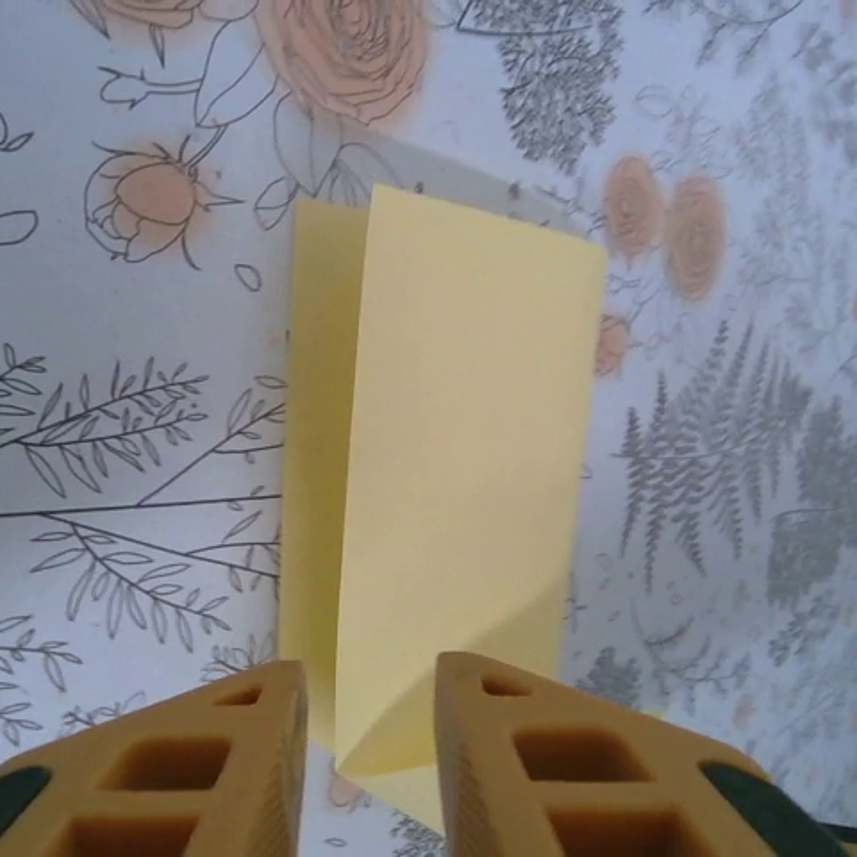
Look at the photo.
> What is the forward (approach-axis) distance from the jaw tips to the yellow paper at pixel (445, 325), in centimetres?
I'd say 6.7 centimetres.
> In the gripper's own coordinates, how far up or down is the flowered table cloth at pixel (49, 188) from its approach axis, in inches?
Shift 2.3 inches up.
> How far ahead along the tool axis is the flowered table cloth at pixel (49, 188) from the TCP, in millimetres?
The flowered table cloth at pixel (49, 188): 39 millimetres.
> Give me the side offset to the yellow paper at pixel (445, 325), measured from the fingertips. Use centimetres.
Close to 1.5 centimetres to the right.
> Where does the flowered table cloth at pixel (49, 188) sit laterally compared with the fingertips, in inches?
That's 1.9 inches to the left.
